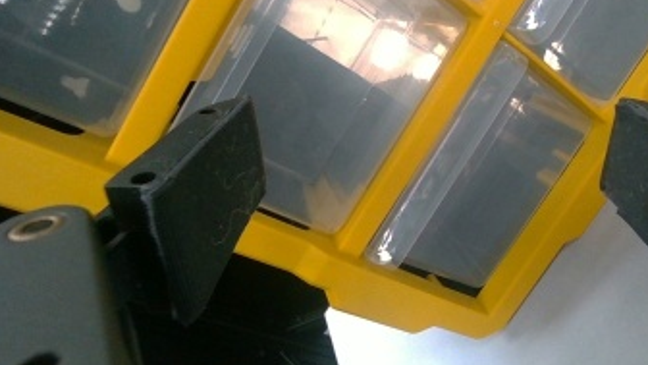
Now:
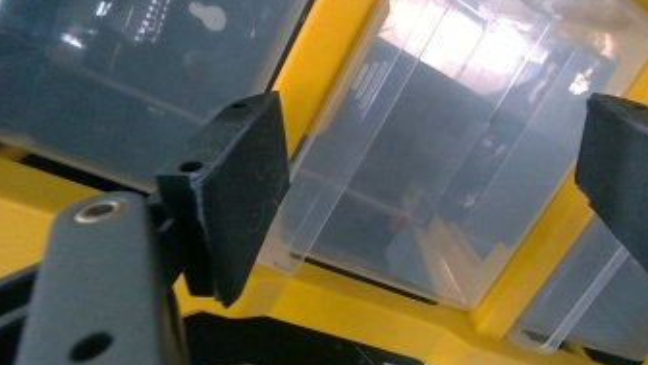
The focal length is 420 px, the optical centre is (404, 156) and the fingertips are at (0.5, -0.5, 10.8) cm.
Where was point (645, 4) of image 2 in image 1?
[454, 4]
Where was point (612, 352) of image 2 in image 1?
[458, 280]
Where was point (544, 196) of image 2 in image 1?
[390, 146]
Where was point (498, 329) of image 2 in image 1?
[356, 247]
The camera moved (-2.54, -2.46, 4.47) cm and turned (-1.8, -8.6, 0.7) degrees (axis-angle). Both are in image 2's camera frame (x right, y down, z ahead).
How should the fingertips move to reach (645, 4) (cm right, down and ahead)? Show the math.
In image 1: (454, 4)
Lens distortion: small
Corrected for the turn = (454, 4) rotated by (1.8, 8.6, -0.7) degrees = (519, -17)
Shift in x = 519 - 645 = -126 px
Pixels from centre = 519 - 404 = 115 px
Depth = (focal length * move right - pixels from centre * move ahead) / shift = (420 * (-2.54) - 115 * 4.47) / (-126) = (-1066.8 - 514.05) / (-126) = -1580.85 / (-126) = 12.5 cm
Right of the camera = (x - centre x) * depth / focal length = (645 - 404) * 12.5 / 420 = 7.2 cm
Down from the camera = (y - centre y) * depth / focal length = (4 - 156) * 12.5 / 420 = -4.5 cm
From the fingertips = (right, down, depth) - fingertips = (7.2, -4.5, 12.5) - (0.5, -0.5, 10.8) = (6.7, -4.0, 1.7) cm
Between the fingers? no
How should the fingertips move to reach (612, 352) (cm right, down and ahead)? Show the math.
In image 1: (458, 280)
Lens distortion: small
Corrected for the turn = (458, 280) rotated by (1.8, 8.6, -0.7) degrees = (525, 268)
Shift in x = 525 - 612 = -87 px
Pixels from centre = 525 - 404 = 121 px
Depth = (focal length * move right - pixels from centre * move ahead) / shift = (420 * (-2.54) - 121 * 4.47) / (-87) = (-1066.8 - 540.87) / (-87) = -1607.67 / (-87) = 18.5 cm
Right of the camera: about 9.3 cm
Down from the camera: about 8.7 cm
From the fingertips = (right, down, depth) - fingertips = (9.3, 8.7, 18.5) - (0.5, -0.5, 10.8) = (8.8, 9.2, 7.7) cm
Between the fingers? no
